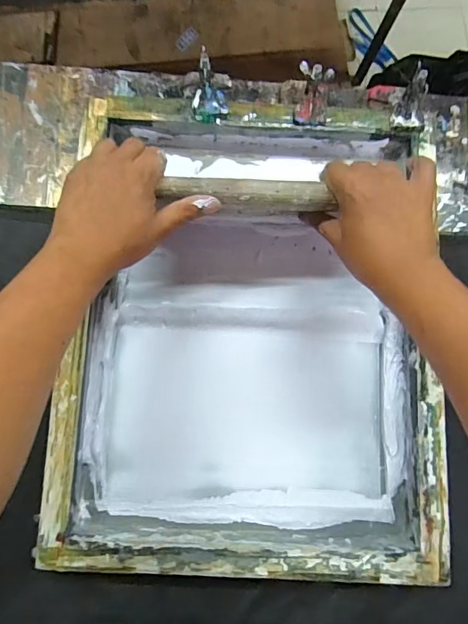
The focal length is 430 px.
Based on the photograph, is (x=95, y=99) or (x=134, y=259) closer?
(x=134, y=259)

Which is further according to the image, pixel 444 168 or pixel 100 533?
pixel 444 168

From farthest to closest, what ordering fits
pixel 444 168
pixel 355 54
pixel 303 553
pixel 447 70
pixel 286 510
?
pixel 355 54
pixel 447 70
pixel 444 168
pixel 286 510
pixel 303 553

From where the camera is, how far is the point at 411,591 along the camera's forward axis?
1.432ft

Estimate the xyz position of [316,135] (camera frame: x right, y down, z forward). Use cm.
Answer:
(9.9, -21.2, 51.7)

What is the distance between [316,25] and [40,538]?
1744 mm

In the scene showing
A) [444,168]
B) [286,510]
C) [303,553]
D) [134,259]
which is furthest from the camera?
[444,168]

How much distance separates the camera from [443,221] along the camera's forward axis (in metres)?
0.536

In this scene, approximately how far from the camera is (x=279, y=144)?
534 millimetres

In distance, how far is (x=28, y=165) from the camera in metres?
0.537

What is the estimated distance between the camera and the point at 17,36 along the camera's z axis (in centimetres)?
141.5

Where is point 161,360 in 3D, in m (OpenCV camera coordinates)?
(-0.081, 0.055, 0.487)

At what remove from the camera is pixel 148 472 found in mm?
474

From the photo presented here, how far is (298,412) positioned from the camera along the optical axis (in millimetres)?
489

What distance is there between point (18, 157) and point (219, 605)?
56.6 centimetres

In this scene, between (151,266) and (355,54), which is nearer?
(151,266)

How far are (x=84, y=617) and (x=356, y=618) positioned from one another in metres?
0.277

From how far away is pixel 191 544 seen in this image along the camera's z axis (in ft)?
1.411

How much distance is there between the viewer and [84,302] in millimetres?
342

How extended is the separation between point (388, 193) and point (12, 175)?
17.41 inches

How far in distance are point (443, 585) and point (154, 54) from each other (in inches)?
65.65

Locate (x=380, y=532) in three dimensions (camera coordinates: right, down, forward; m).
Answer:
(0.160, 0.240, 0.469)

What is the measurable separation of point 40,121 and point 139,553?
0.515m
